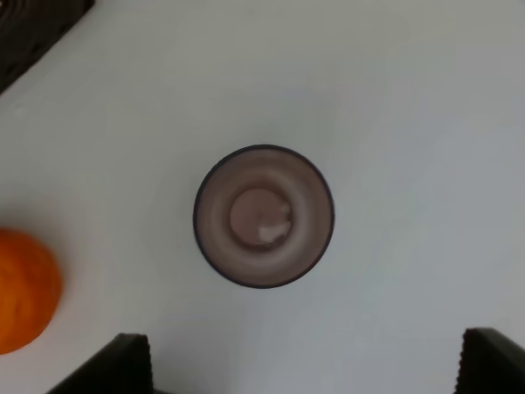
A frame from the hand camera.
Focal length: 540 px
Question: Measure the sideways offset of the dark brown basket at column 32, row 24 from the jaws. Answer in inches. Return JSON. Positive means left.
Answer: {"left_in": 5}

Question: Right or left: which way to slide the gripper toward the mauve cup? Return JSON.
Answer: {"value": "left"}

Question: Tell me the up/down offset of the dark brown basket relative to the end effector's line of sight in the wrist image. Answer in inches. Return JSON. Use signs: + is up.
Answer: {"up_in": 2}

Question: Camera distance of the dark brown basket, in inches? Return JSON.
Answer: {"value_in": 11}

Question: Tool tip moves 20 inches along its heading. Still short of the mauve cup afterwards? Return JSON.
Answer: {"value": false}

